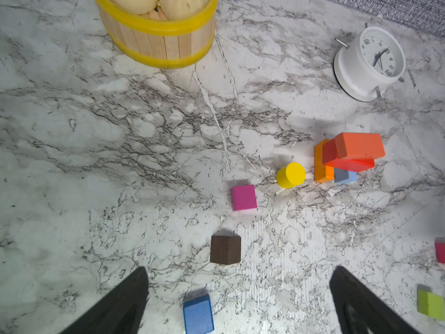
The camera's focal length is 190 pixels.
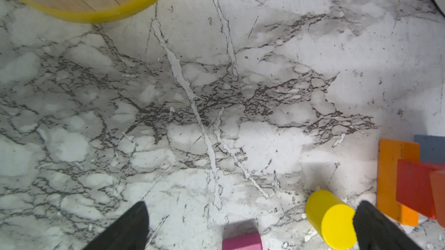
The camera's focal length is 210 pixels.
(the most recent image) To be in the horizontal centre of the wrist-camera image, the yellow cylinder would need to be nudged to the left.
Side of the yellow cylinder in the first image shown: right.
